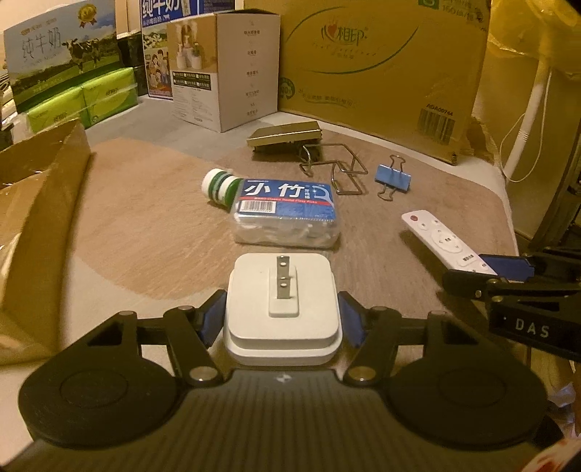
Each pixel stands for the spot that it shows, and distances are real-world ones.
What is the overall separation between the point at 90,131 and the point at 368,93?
520mm

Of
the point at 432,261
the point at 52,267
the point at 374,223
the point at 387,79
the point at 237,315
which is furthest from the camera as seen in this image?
the point at 387,79

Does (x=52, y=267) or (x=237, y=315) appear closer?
(x=237, y=315)

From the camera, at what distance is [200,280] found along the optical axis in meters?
0.192

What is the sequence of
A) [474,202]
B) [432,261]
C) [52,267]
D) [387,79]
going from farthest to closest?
[387,79]
[474,202]
[432,261]
[52,267]

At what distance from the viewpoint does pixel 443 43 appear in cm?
24.9

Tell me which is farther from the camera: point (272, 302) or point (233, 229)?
point (233, 229)

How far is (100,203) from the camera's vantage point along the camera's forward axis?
25.2 centimetres

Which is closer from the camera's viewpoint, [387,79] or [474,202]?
[474,202]

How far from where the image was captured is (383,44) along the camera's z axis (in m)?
0.298

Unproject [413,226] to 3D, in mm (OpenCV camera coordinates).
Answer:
(109, -3, 208)

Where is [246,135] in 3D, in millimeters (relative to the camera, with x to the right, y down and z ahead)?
(-53, -139, 377)

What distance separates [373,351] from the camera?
70mm

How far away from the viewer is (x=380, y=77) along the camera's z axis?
13.14 inches

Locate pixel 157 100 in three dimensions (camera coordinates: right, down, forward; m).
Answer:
(-0.293, -0.304, 0.533)

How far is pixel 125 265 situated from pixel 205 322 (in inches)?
5.37

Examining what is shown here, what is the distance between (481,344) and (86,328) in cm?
22.6

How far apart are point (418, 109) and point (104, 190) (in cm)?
43.5

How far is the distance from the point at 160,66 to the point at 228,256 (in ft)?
1.718

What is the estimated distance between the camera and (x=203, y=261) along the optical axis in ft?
0.671

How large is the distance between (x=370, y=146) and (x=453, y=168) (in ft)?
0.447

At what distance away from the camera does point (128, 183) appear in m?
0.280

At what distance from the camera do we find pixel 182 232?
0.226 meters
